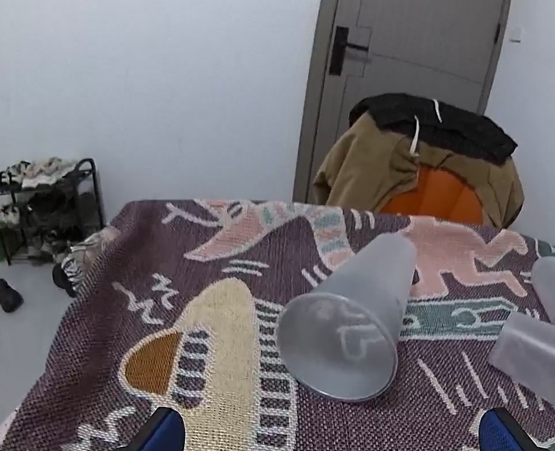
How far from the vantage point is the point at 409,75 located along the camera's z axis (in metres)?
1.485

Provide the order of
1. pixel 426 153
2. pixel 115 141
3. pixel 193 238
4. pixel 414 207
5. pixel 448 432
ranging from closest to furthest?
1. pixel 448 432
2. pixel 193 238
3. pixel 426 153
4. pixel 414 207
5. pixel 115 141

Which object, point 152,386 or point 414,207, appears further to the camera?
point 414,207

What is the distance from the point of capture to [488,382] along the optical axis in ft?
0.798

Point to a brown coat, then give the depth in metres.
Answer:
[418,167], 0.979 metres

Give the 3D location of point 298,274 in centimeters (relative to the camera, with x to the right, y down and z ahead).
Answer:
(2.2, 5.2, 37.2)

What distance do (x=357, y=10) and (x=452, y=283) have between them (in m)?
1.432

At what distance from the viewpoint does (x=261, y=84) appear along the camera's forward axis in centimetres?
151.6

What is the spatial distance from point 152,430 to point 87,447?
0.507ft

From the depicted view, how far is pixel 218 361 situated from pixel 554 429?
0.295 m

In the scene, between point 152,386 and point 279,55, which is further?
point 279,55

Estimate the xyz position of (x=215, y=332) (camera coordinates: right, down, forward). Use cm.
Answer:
(-5.4, 8.9, 28.6)

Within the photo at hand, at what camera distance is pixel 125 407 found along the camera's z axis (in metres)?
0.214

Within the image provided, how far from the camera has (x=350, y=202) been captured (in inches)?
39.04

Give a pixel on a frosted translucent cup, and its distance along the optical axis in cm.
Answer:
[353, 324], 20.8 cm

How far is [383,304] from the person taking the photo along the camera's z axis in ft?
0.716

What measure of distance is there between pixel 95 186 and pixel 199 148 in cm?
58.2

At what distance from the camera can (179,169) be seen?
1.686 meters

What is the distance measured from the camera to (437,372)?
0.833 feet
